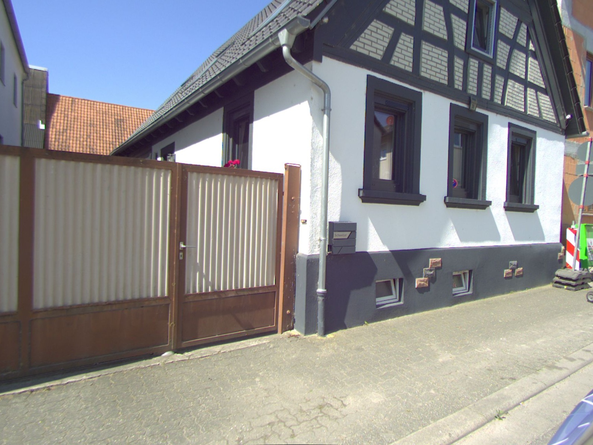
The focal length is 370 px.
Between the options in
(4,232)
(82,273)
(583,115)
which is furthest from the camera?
(583,115)

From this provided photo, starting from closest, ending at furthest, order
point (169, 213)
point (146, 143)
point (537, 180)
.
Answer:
point (169, 213), point (537, 180), point (146, 143)

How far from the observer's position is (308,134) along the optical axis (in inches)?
171

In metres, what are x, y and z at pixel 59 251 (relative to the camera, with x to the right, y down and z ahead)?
(-2.00, 0.23, 3.12)

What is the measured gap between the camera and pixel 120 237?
11.1 feet

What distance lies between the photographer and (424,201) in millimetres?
5478

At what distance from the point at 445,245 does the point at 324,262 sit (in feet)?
8.13

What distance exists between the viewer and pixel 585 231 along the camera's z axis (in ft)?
28.2

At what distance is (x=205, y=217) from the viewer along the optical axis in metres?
3.84

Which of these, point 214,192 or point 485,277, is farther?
point 485,277

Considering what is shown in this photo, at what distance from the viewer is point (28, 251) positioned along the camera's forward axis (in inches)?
117

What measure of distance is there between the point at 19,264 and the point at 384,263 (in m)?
3.94

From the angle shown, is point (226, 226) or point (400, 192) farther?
point (400, 192)

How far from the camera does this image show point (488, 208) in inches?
254

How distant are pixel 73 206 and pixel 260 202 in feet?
5.95

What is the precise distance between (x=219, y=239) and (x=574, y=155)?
9721 mm

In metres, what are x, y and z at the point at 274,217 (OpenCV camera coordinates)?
(-0.25, -0.06, 4.31)

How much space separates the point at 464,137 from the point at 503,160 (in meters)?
0.87

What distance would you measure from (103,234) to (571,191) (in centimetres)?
883

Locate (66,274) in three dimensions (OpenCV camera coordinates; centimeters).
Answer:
(-196, 43, 315)

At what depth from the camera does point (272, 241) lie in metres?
4.33

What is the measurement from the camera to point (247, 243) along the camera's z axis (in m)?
4.12
